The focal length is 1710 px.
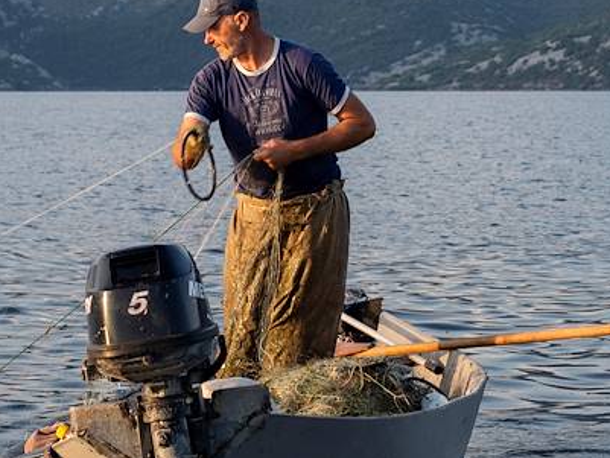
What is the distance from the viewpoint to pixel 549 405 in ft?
65.1

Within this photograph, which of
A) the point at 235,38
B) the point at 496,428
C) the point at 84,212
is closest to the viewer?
the point at 235,38

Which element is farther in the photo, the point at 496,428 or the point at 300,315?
the point at 496,428

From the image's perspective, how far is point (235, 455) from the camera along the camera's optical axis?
1018 centimetres

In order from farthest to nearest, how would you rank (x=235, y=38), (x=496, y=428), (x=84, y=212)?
(x=84, y=212)
(x=496, y=428)
(x=235, y=38)

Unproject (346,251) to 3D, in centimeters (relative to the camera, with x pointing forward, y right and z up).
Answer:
(1260, 30, -17)

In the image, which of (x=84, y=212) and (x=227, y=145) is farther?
(x=84, y=212)

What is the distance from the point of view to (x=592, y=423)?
18.7 m

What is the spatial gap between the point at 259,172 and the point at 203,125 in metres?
0.66

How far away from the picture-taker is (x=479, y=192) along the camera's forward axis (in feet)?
193

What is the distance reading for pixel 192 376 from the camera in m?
10.3

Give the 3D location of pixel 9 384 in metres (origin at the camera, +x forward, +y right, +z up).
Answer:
(21.57, -3.72, -1.96)

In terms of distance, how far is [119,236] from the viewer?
44.2 m

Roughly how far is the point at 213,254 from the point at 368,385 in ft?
86.2

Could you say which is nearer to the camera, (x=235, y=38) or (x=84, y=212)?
(x=235, y=38)

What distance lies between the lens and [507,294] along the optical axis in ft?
100

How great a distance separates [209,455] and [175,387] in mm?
444

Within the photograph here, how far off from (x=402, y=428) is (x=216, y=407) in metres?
1.95

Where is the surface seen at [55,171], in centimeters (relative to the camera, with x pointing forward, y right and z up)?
(8005, -1167, 270)

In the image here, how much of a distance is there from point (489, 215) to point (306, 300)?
36310 millimetres

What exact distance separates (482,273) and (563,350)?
401 inches

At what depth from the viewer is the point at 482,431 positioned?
1849 centimetres

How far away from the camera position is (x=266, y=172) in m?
12.4
